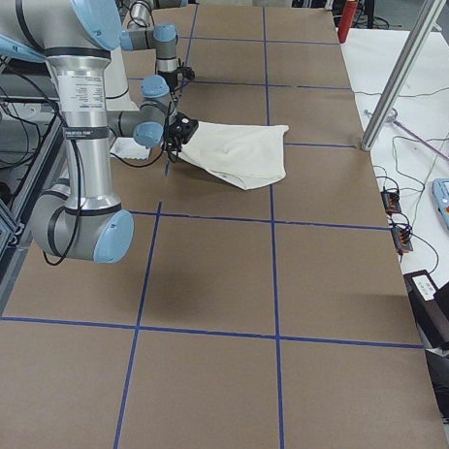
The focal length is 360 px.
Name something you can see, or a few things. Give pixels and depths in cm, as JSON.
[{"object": "red fire extinguisher", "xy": [344, 28], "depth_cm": 206.5}]
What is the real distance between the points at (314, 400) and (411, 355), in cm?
30.4
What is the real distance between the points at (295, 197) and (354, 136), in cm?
43.5
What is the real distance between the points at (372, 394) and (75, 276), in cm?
90.2
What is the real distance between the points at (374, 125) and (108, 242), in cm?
111.0
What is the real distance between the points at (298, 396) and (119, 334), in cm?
50.7
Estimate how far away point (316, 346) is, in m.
0.99
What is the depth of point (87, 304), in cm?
106.0
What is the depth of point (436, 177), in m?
1.48
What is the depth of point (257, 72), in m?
1.77
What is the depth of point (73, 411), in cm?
89.9
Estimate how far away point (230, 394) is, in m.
0.92
